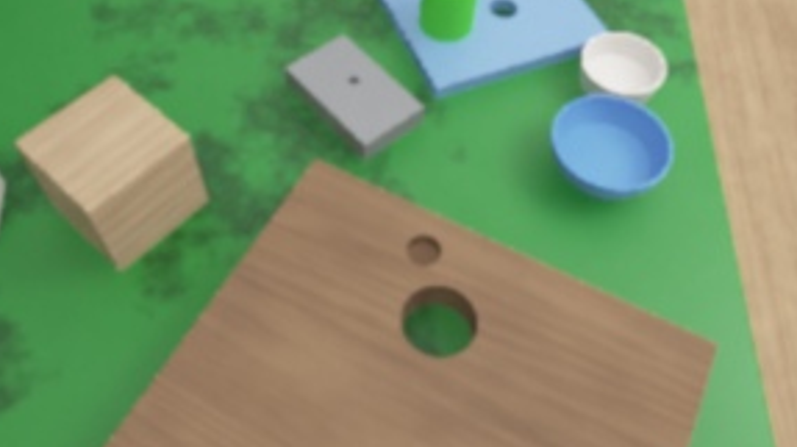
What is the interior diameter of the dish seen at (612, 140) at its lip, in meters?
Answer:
0.054
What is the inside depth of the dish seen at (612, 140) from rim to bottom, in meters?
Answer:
0.015
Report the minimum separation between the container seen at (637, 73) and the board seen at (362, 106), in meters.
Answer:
0.087
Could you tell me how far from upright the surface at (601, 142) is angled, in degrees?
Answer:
90
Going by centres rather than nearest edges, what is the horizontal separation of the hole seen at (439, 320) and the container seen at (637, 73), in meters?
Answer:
0.177
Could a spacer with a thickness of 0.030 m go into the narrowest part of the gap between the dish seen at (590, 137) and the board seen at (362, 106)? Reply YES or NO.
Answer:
YES
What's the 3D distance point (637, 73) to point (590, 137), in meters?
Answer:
0.055
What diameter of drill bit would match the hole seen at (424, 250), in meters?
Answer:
0.015
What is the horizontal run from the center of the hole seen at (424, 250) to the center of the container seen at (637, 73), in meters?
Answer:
0.156
